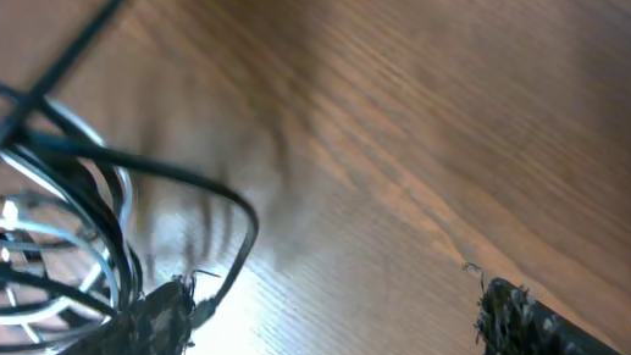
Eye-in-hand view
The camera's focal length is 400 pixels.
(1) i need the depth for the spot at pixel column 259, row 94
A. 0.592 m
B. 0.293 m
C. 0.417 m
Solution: B
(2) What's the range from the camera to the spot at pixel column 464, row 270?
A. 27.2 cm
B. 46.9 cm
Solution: A
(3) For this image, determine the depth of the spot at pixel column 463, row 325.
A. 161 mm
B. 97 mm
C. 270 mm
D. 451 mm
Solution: C
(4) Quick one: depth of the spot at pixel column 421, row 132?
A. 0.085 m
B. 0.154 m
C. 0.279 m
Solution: C
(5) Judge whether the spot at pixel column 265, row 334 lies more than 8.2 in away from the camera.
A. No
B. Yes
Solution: B
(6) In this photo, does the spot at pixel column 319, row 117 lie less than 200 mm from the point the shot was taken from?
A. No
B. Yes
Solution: A
